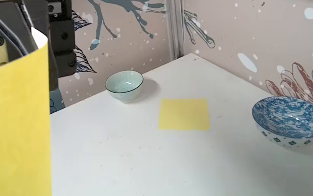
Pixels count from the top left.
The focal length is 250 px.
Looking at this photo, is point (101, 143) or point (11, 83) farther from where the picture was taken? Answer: point (101, 143)
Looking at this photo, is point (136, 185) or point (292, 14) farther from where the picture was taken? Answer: point (292, 14)
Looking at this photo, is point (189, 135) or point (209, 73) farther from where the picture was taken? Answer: point (209, 73)
